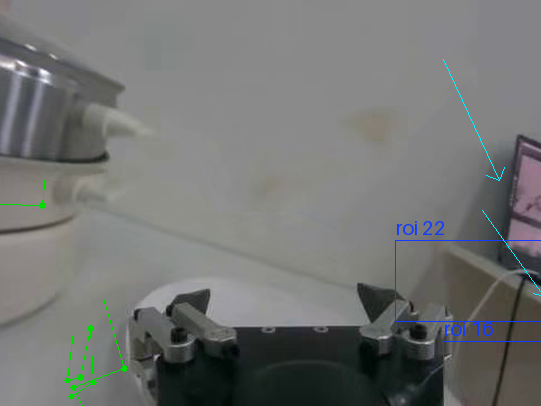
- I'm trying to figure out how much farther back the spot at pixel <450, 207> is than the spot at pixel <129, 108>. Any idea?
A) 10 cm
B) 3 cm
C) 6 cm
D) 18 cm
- A) 10 cm
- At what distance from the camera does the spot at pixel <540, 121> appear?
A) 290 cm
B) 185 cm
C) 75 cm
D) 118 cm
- C) 75 cm
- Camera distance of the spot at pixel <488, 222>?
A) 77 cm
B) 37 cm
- A) 77 cm
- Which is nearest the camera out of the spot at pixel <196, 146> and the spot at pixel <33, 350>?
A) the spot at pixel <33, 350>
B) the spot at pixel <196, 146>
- A) the spot at pixel <33, 350>
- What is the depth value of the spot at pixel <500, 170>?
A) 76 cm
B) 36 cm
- A) 76 cm
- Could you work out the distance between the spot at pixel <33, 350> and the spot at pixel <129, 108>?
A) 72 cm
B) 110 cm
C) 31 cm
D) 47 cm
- D) 47 cm
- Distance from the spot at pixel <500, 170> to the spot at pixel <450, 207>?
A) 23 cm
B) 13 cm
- B) 13 cm
